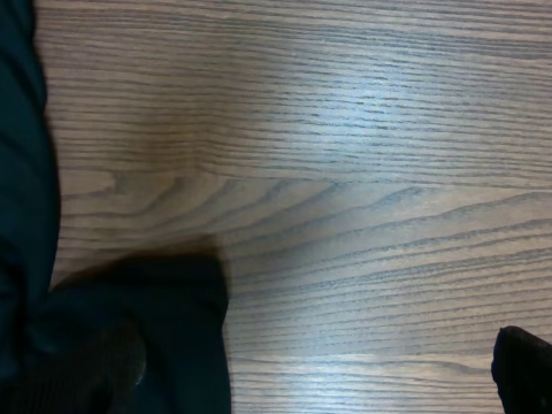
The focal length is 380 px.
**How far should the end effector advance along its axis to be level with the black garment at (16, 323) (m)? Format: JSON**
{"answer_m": 0.089}

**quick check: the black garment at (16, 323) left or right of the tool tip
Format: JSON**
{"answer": "left"}

